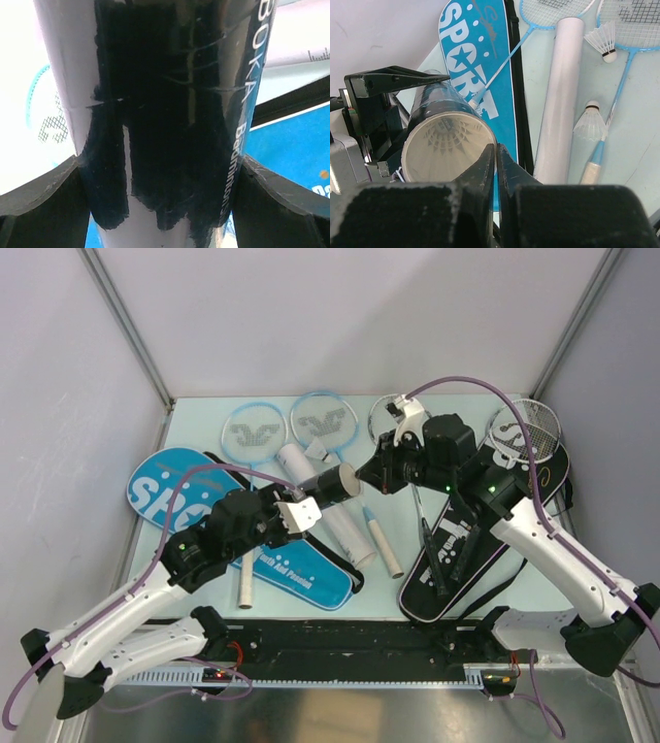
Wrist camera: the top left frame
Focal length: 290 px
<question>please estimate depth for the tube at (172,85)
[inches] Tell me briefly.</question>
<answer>The tube at (172,85) is at a depth of 2.7 inches.</answer>
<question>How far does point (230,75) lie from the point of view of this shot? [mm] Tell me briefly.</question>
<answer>In camera coordinates, point (230,75) has a depth of 71 millimeters.</answer>
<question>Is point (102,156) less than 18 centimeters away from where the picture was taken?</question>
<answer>Yes.</answer>
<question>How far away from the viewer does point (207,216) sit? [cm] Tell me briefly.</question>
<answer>In camera coordinates, point (207,216) has a depth of 10.5 centimeters.</answer>
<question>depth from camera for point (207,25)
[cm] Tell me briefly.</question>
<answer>Relative to the camera, point (207,25) sits at a depth of 6.1 centimeters.</answer>
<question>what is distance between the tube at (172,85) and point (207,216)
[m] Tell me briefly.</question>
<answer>Going straight from the tube at (172,85) to point (207,216) covers 0.058 meters.</answer>
